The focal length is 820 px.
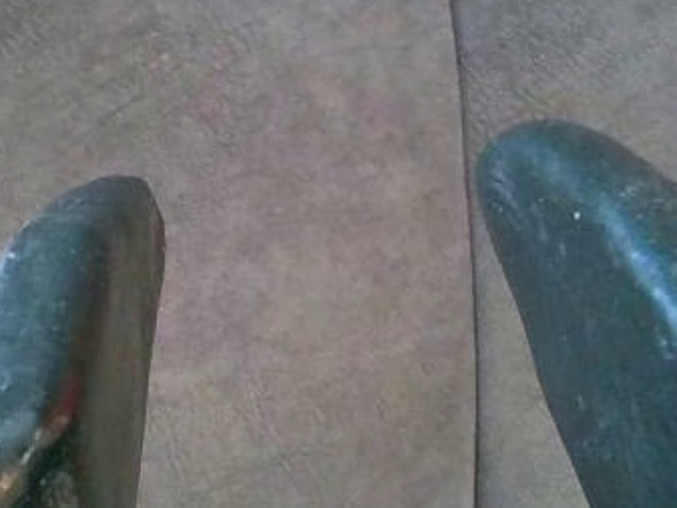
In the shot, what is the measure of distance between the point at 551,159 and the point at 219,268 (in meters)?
0.211

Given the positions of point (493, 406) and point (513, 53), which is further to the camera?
point (513, 53)

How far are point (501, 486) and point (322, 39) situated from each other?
7.40 inches

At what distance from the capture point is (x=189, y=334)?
0.279 m

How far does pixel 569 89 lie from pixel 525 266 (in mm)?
269

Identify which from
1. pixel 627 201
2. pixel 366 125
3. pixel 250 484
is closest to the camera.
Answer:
pixel 627 201

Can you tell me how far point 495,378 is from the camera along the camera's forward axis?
30.3cm

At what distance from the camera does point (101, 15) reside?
0.320 metres

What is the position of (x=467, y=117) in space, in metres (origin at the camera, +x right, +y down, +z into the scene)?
(0.052, -0.057, 0.339)

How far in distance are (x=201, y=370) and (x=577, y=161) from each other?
21.1cm

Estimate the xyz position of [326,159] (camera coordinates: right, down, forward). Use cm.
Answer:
(-0.5, -3.7, 31.4)

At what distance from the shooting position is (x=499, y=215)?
0.100m

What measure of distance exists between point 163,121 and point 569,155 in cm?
24.0

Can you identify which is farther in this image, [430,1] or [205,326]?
[430,1]

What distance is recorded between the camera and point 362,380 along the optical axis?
290mm

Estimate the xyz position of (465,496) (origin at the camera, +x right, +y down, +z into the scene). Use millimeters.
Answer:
(43, 85, 292)

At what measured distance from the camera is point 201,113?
309 mm

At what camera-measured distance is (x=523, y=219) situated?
92mm

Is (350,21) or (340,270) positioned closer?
(340,270)

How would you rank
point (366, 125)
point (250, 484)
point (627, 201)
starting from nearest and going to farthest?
point (627, 201) < point (250, 484) < point (366, 125)

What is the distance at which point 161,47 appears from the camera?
31.8 centimetres

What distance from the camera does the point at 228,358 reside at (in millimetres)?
280
